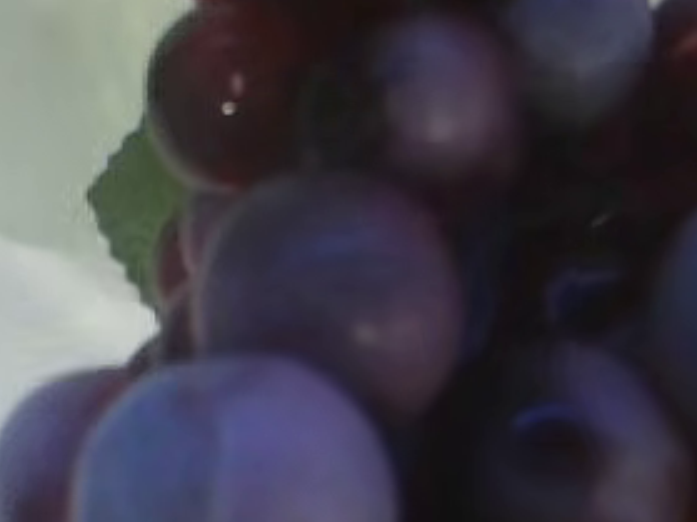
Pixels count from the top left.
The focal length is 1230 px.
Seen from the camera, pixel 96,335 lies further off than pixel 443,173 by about 270 mm.
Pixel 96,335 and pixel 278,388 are 299 mm apart.
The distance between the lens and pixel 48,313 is 364 mm.
